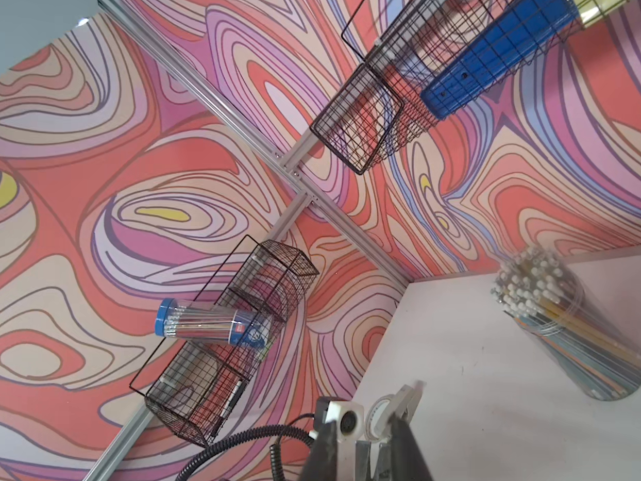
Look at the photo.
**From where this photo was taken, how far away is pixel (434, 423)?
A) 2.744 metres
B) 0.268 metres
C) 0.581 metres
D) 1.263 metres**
C

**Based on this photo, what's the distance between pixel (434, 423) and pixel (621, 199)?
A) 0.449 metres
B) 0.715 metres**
A

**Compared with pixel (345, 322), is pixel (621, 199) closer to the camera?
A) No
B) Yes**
B

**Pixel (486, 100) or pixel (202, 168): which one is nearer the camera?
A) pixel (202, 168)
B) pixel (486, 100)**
B

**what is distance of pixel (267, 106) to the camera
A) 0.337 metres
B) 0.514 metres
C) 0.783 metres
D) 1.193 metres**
C

